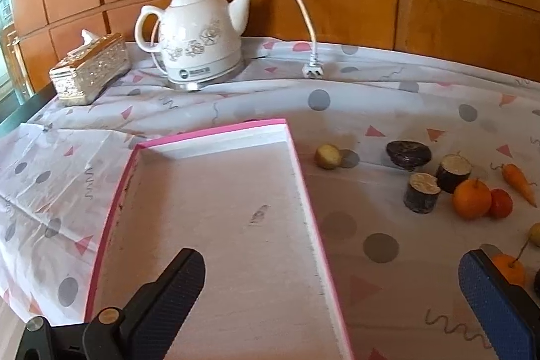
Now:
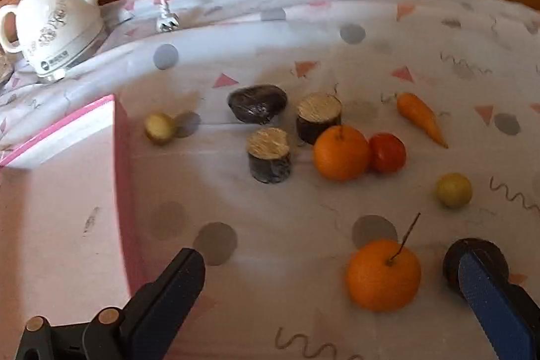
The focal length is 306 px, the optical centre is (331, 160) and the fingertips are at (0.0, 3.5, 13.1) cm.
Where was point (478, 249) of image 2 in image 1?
out of view
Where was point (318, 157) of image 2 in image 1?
[457, 198]
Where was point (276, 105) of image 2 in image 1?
[426, 157]
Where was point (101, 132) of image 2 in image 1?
[265, 146]
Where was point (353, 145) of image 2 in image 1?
[482, 193]
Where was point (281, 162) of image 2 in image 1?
[434, 197]
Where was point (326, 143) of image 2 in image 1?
[466, 189]
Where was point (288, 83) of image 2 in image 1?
[427, 143]
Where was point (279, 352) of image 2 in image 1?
[427, 327]
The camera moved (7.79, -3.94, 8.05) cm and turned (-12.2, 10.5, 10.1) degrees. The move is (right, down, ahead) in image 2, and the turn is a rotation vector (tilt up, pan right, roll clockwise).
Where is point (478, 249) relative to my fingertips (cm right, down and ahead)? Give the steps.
Match in image 1: out of view, so can't triangulate
Depth by eye ≈ 16.6 cm
Right of the camera ≈ 9.0 cm
Down from the camera ≈ 5.4 cm
From the fingertips = (right, down, depth) − fingertips = (9.0, 5.4, 16.6) − (0.0, 3.5, 13.1) = (9.0, 1.9, 3.5) cm
Would the fingertips close on that exact spot? no
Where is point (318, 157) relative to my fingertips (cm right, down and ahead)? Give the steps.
Match in image 1: (457, 198)
Lens distortion: too large to triangulate
Depth by eye ≈ 20.6 cm
Right of the camera = (x − centre x) × depth / focal length = (318 − 331) × 20.6 / 306 = -0.9 cm
Down from the camera = (y − centre y) × depth / focal length = (157 − 160) × 20.6 / 306 = -0.2 cm
From the fingertips = (right, down, depth) − fingertips = (-0.9, -0.2, 20.6) − (0.0, 3.5, 13.1) = (-0.9, -3.7, 7.5) cm
Would the fingertips close on that exact spot? no
